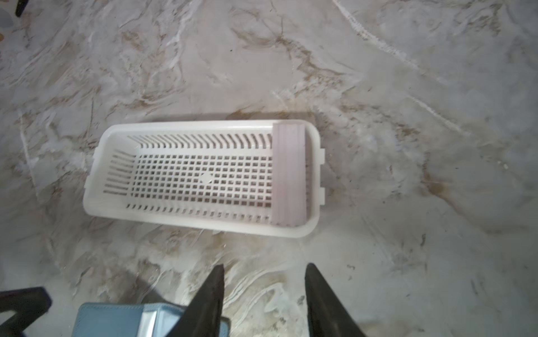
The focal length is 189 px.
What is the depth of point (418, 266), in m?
0.175
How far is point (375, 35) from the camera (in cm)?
24.1
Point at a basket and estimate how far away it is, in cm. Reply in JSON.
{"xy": [189, 125], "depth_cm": 21.8}
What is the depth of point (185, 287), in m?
0.215
